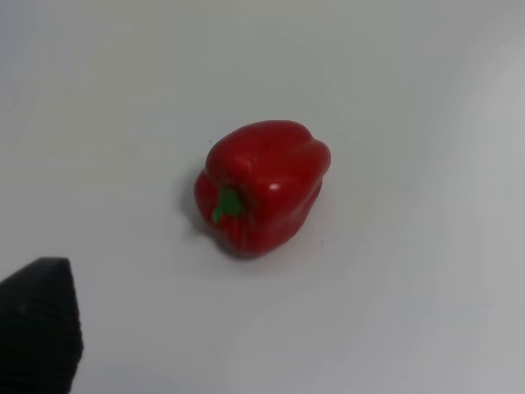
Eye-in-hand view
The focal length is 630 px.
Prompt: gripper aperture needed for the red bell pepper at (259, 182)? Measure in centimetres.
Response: 8.8 centimetres

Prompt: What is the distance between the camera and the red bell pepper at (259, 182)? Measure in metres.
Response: 0.367 metres

